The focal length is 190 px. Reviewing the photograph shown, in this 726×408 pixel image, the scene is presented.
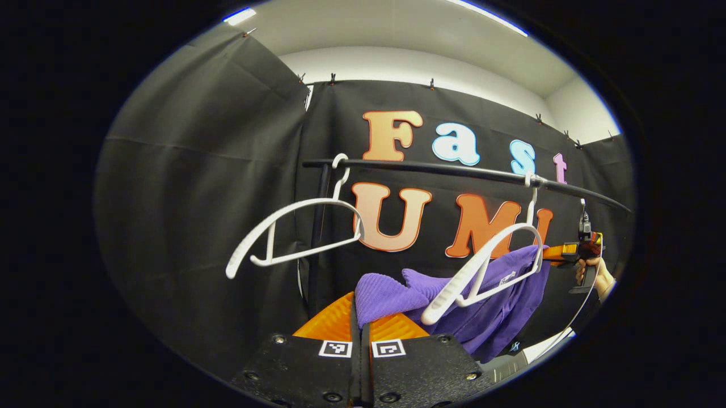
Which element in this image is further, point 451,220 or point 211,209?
point 451,220

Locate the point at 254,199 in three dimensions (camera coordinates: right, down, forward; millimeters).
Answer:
(-403, -34, 595)

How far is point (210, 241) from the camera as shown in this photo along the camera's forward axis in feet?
1.325

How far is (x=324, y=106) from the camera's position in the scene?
856 millimetres

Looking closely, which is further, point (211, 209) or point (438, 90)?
point (438, 90)

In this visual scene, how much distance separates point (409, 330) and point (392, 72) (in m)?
1.274

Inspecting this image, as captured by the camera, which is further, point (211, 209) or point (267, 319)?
point (267, 319)

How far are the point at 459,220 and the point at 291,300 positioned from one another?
926mm

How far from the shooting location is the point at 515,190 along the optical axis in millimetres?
621

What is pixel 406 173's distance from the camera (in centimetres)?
76.1

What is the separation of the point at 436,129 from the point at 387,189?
0.410 m

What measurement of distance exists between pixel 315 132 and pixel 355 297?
36.61 inches

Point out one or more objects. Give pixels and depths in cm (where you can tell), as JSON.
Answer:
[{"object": "loaded hanger", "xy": [482, 272]}, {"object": "black rail", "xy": [431, 169], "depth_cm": 25.4}, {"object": "empty hanger", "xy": [294, 235]}]

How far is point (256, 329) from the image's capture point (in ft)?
1.695

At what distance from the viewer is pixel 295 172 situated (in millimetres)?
826

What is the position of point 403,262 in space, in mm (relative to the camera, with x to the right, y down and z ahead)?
(189, 286, 780)

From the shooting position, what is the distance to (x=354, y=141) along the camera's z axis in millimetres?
812

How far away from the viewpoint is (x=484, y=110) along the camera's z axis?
0.675 meters
